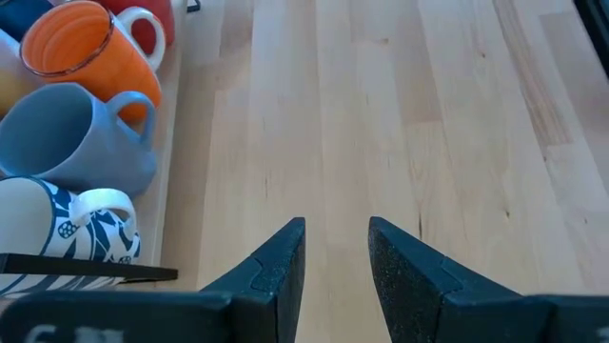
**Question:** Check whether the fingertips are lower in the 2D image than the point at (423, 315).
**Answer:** No.

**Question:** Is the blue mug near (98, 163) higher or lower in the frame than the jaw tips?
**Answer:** Higher.

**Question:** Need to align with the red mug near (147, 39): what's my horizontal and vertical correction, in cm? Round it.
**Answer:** 19 centimetres to the left, 8 centimetres up.

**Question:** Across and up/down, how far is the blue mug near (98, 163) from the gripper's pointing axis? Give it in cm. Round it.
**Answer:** 18 centimetres to the left, 2 centimetres down.

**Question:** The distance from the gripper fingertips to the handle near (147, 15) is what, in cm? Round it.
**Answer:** 32 centimetres.

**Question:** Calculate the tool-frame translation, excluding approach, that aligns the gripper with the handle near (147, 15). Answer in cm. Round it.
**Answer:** 17 centimetres to the left, 10 centimetres up.

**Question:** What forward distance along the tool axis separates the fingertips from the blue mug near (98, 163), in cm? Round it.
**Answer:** 14 centimetres.

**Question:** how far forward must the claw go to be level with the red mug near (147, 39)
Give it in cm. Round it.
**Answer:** 27 centimetres.

